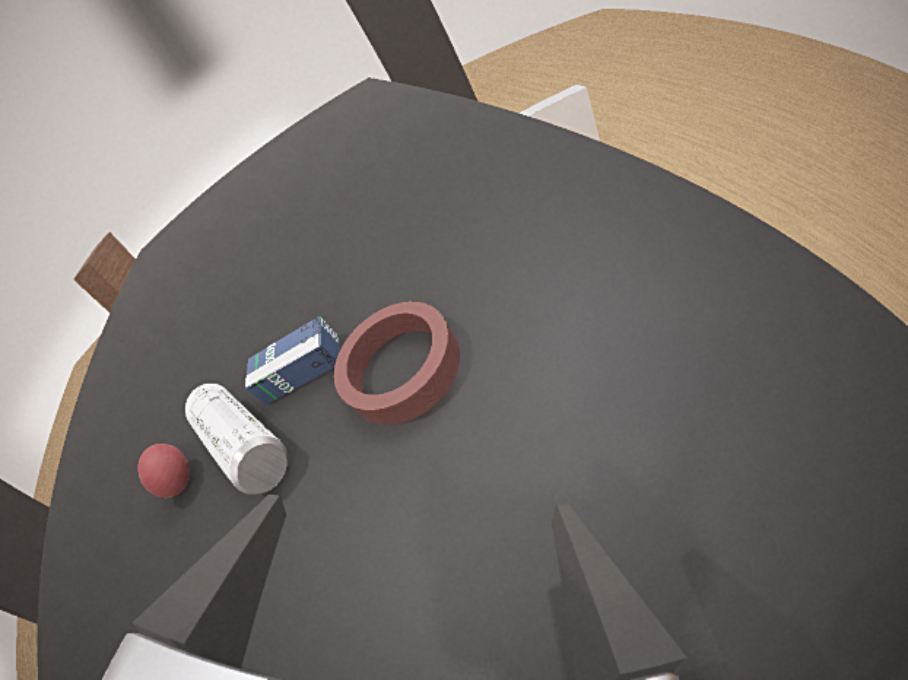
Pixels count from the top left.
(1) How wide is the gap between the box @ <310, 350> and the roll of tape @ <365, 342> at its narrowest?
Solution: 1.8 centimeters
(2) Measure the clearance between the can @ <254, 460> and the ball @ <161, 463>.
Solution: 3.1 centimeters
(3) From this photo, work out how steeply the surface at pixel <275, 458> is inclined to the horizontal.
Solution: 90 degrees
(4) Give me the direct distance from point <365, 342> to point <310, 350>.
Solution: 5.0 centimeters
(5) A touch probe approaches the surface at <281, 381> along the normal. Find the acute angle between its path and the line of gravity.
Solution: 90 degrees
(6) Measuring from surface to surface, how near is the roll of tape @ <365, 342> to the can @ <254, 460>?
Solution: 6.2 centimeters
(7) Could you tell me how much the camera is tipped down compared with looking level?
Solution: 46 degrees
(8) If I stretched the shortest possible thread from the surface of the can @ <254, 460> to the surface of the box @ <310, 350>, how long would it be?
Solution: 1.5 centimeters
